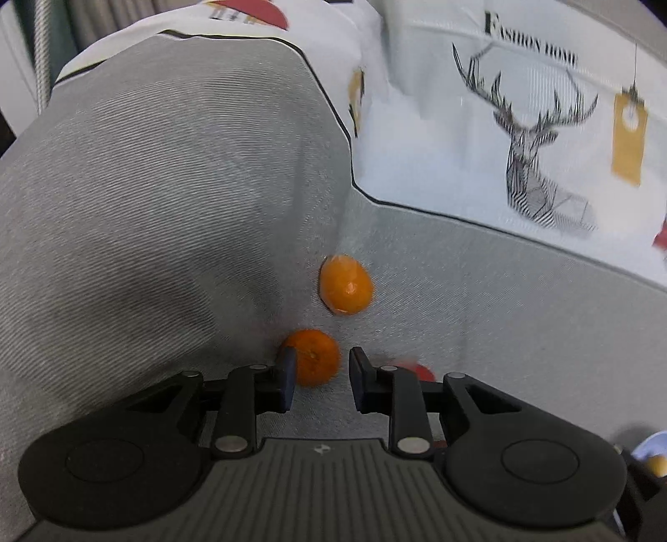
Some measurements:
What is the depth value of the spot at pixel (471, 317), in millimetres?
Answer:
Around 216 millimetres.
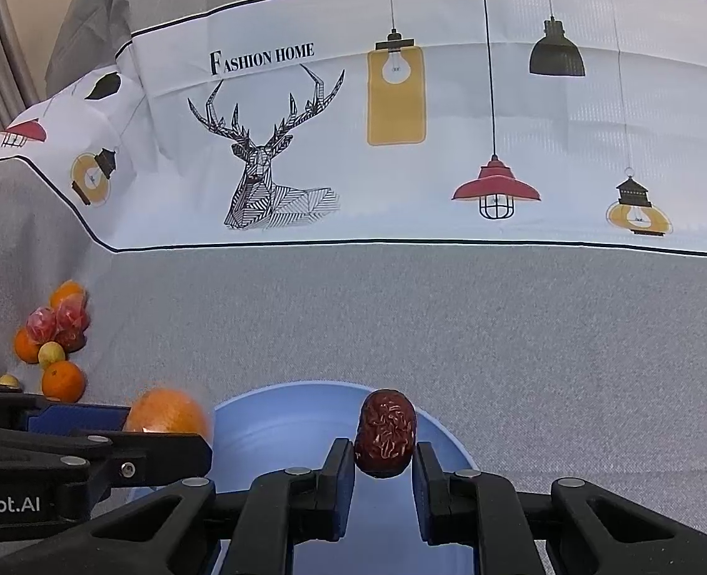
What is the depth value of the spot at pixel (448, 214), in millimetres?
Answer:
Around 414 millimetres.
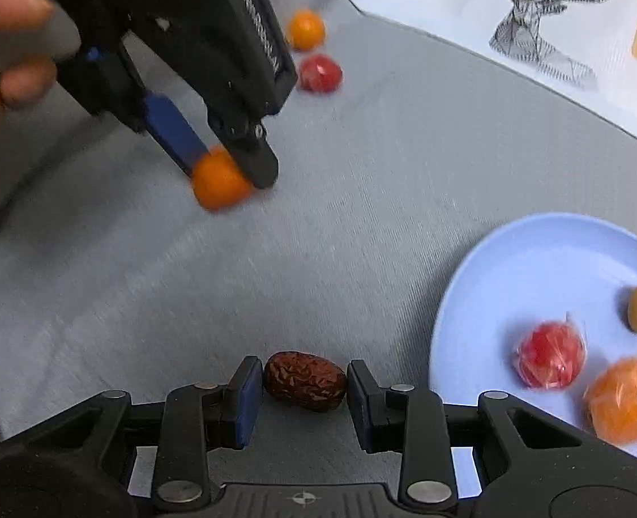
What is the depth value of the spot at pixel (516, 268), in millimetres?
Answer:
Around 204 millimetres.
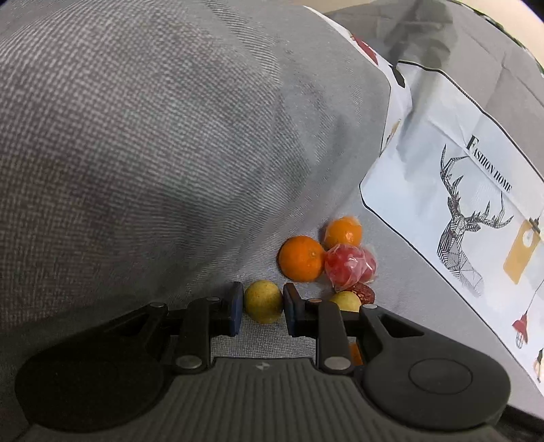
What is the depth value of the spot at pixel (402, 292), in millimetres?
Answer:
Around 232 millimetres.
